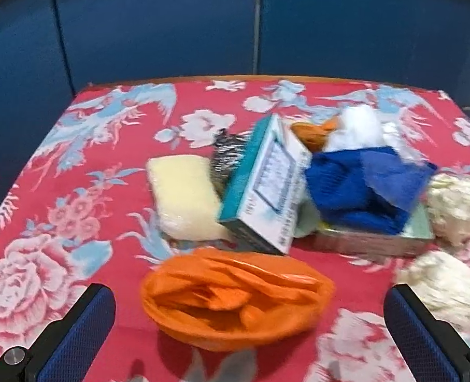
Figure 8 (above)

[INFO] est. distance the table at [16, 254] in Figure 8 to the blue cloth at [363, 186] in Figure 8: 0.27 m.
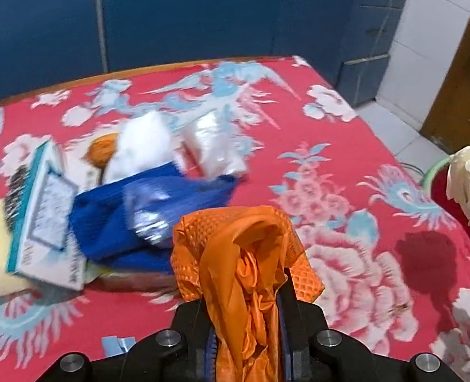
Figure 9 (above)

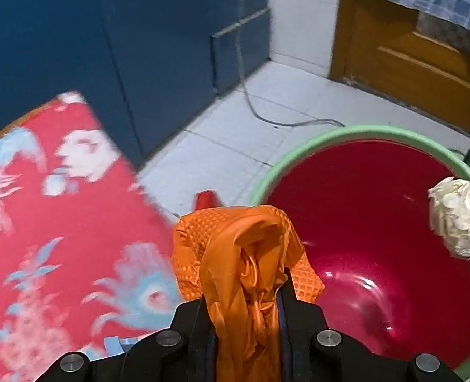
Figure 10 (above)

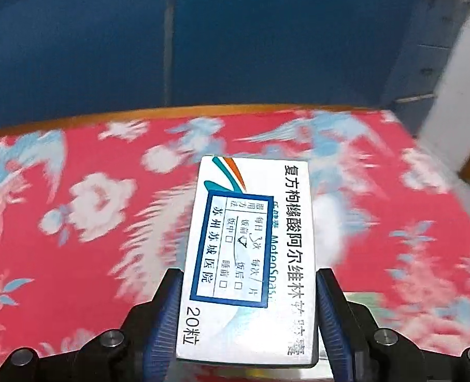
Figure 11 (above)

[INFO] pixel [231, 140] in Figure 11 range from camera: 0.32 m.
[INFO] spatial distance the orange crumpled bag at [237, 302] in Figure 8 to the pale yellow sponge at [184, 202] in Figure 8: 0.10 m.
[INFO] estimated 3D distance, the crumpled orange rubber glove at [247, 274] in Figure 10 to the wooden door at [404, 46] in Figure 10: 1.21 m.
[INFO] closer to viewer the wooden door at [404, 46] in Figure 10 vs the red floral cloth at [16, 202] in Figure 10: The red floral cloth.
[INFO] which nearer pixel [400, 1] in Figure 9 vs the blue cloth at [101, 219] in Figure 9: The blue cloth at [101, 219] in Figure 9.
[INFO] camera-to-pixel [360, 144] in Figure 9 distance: 0.31 m.
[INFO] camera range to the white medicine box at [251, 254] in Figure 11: 0.12 m.
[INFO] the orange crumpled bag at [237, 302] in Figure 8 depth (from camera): 0.13 m.
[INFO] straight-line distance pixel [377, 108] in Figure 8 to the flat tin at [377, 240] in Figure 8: 0.23 m.
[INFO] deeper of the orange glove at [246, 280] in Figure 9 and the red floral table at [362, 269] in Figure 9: The red floral table.
